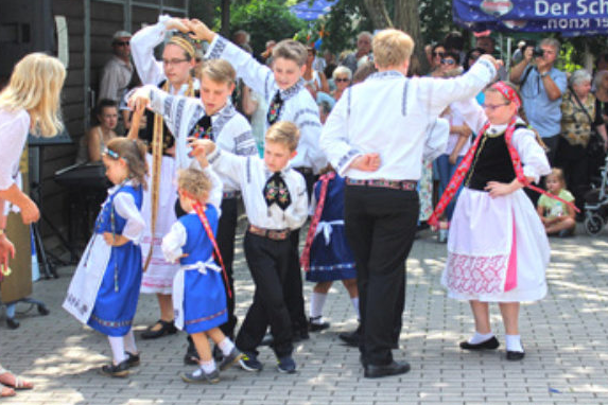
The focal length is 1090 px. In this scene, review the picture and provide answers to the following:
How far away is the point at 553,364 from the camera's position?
22.1 feet

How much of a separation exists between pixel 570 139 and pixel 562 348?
609 cm

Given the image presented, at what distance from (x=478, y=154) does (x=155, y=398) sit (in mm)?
2490

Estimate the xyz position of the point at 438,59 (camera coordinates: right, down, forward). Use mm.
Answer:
(1537, -1627, 12465)

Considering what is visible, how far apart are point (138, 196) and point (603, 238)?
6765mm

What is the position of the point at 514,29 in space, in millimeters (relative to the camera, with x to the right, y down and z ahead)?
(2528, -2086, 13152)

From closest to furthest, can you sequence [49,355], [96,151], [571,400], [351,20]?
1. [571,400]
2. [49,355]
3. [96,151]
4. [351,20]

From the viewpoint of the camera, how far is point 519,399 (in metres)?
5.98

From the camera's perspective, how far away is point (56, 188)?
454 inches

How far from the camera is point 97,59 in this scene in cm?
1267

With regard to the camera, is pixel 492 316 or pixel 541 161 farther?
pixel 492 316

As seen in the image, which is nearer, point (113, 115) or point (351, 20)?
point (113, 115)

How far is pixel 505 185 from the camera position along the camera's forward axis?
6641mm

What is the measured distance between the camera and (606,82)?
544 inches

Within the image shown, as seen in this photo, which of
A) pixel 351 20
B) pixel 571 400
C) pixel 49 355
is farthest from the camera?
pixel 351 20

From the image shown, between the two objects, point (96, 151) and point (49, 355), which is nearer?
point (49, 355)

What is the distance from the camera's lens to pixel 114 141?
22.3ft

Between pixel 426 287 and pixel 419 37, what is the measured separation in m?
6.00

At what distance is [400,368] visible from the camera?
6.54 metres

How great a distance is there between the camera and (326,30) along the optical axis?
31.8 m

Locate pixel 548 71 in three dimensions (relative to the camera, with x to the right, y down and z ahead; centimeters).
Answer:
(285, -153, 1277)

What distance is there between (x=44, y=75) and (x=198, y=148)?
944 millimetres

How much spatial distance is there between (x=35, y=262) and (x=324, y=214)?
2957 millimetres
